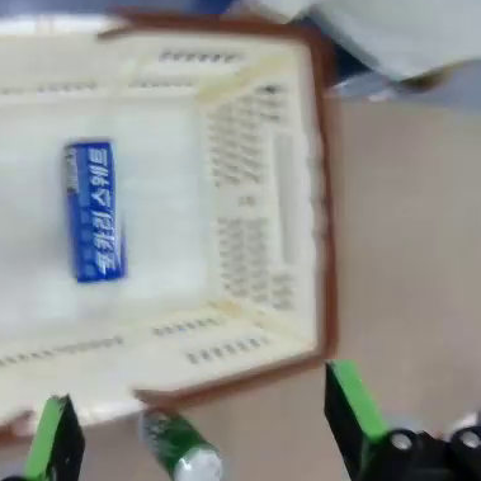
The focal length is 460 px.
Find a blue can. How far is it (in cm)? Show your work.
Pixel: (93, 211)
Endpoints: (87, 141), (100, 280)
Apparent size = sqrt((100 - 87)**2 + (280 - 141)**2) = 140 px
True size ~ 13.1 cm
Depth = focal length * true size / apparent size = 460 * 13.1 / 140 = 43.0 cm
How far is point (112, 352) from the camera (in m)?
0.387
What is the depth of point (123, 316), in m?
0.477
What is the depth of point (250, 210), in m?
0.412
